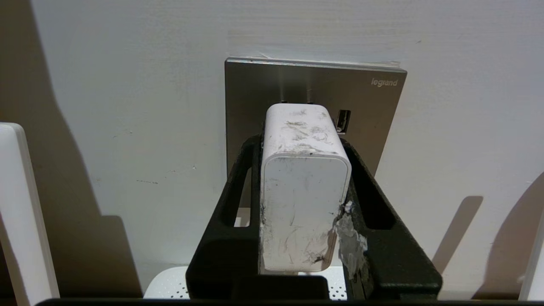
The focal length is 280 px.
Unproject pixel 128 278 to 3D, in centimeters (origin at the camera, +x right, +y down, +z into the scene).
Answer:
(-11.4, 9.5, 21.4)

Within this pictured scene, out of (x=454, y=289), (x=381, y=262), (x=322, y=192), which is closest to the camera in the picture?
(x=381, y=262)

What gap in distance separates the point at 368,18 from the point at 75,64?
0.137 m

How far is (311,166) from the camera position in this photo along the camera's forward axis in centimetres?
9.7

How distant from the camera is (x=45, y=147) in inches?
5.95

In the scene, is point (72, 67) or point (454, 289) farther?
point (454, 289)

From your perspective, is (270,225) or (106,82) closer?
(270,225)

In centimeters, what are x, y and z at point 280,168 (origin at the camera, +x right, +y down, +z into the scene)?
(0.3, 0.4, 9.7)

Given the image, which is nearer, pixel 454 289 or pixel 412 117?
pixel 412 117

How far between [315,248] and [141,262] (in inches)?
6.00

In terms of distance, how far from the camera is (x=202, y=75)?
0.134 metres

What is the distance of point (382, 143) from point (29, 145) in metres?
0.194

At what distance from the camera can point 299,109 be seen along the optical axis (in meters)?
0.122

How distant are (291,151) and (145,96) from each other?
0.087 metres

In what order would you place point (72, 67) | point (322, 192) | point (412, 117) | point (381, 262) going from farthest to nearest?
point (412, 117) → point (72, 67) → point (322, 192) → point (381, 262)

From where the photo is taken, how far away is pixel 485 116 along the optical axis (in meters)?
0.152

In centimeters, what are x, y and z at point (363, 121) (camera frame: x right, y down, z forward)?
(4.6, -1.8, 14.2)

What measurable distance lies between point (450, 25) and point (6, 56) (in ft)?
0.670

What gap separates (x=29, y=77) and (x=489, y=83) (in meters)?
0.229

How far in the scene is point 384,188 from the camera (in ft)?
0.575

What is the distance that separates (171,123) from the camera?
0.146 m

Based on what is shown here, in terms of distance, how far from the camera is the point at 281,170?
0.097m

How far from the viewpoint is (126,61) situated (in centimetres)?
12.9
